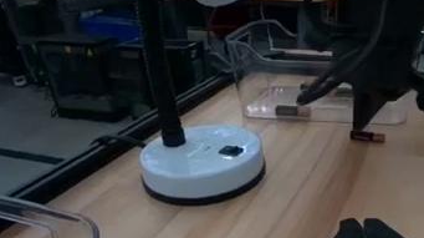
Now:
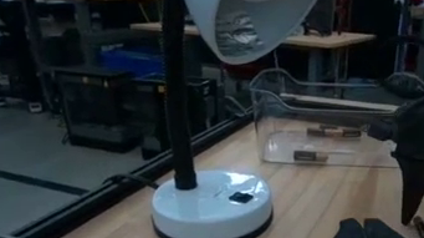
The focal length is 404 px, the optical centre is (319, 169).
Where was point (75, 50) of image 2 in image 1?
[53, 18]
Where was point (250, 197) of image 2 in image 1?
[240, 150]
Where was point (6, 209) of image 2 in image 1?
[2, 186]
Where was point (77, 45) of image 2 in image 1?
[55, 13]
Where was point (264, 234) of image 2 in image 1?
[256, 188]
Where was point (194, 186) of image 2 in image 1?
[182, 142]
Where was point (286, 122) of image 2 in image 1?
[274, 77]
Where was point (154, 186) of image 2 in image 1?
[142, 145]
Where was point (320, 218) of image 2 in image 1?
[313, 168]
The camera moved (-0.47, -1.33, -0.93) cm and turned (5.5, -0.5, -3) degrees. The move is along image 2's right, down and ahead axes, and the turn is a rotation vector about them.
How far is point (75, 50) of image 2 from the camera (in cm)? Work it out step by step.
In image 1: (53, 18)
Lens distortion: small
Without the rotation = (53, 18) rotated by (-5.5, 0.5, 3) degrees = (73, 49)
Parallax in x = 73 - 75 = -2 px, too small to triangulate
Depth ≈ 341.8 cm
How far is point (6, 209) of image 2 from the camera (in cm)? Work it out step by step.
In image 1: (2, 186)
Lens distortion: too large to triangulate
Depth ≈ 203.5 cm
